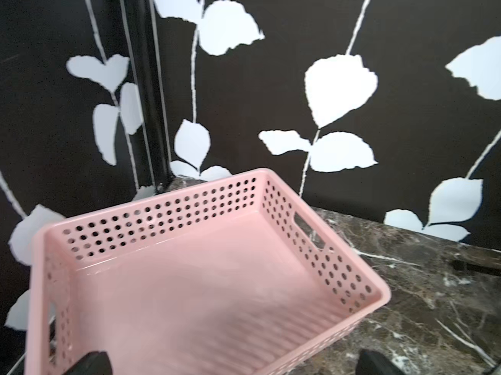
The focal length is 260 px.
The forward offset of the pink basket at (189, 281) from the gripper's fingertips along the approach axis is 0.222 m.
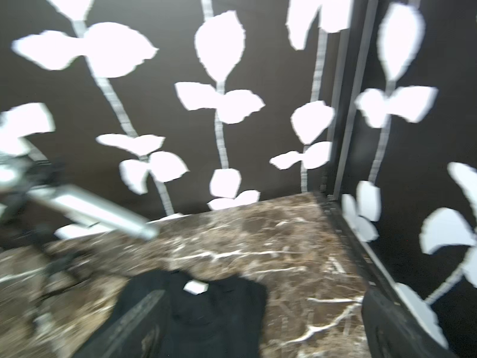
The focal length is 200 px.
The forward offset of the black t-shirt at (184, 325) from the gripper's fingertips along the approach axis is 0.138 m.
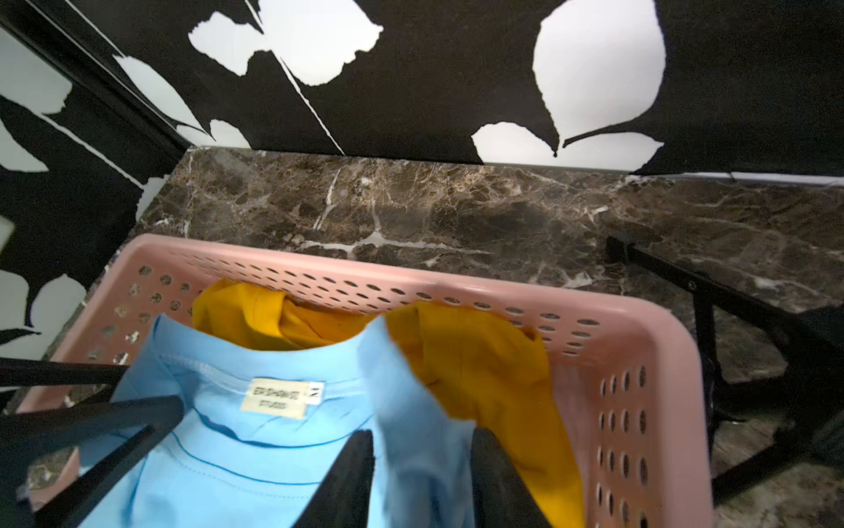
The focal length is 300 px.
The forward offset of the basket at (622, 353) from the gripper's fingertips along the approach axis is 0.038 m.
